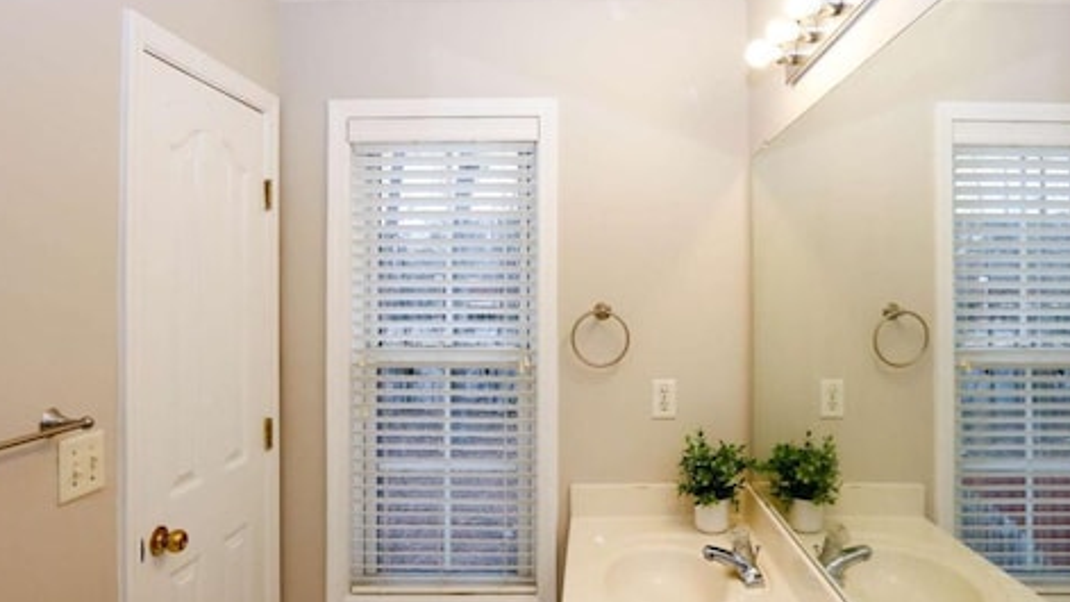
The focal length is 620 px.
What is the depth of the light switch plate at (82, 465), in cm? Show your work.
Edges: (79, 430), (80, 498)
Physical size ≈ 13.5 cm
Size in pixels = √((80 - 79)² + (498 - 430)²) = 68 px
Distance = focal length · physical size / size in pixels = 620 · 13.5 / 68 = 123.1 cm
